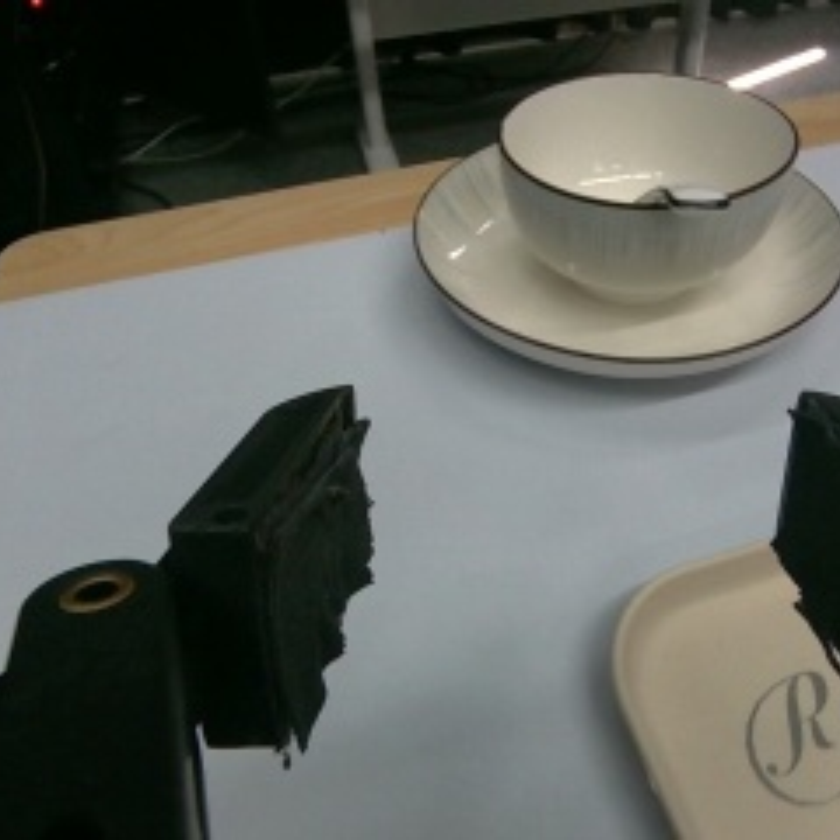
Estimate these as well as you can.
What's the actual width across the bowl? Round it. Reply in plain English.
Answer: The estimated width of the bowl is 10 cm.
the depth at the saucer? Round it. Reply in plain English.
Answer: The image puts the saucer at a depth of 31 cm.
